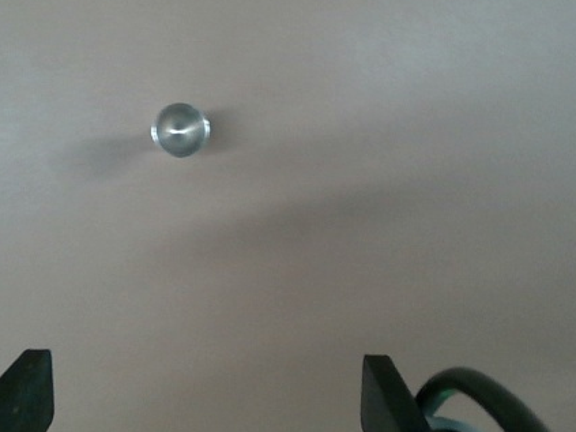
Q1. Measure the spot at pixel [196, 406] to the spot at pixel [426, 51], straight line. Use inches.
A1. It comes to 19.4 inches.

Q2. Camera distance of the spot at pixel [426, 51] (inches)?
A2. The depth is 24.7 inches.

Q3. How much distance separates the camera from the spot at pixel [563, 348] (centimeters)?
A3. Approximately 72.9 centimeters.

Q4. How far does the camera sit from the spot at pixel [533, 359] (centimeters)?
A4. That's 71.9 centimeters.

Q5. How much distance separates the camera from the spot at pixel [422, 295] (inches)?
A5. It's about 26.2 inches away.

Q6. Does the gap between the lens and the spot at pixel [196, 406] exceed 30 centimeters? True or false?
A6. true

